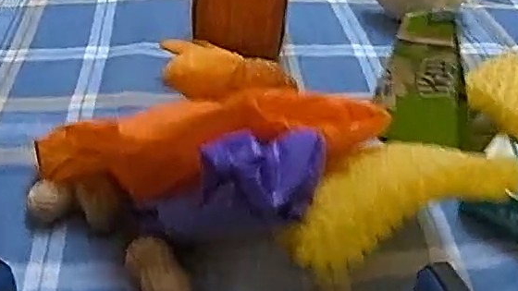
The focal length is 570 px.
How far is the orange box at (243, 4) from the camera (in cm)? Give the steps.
True span ≈ 5.0 cm
Edges: (191, 0), (287, 8)
Span in the image = sqrt((287 - 191)^2 + (8 - 0)^2) = 96 px
Depth = focal length * true span / span in the image = 570 * 5.0 / 96 = 29.7 cm
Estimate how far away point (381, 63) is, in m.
0.310
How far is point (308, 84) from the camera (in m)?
0.291
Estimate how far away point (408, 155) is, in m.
0.171
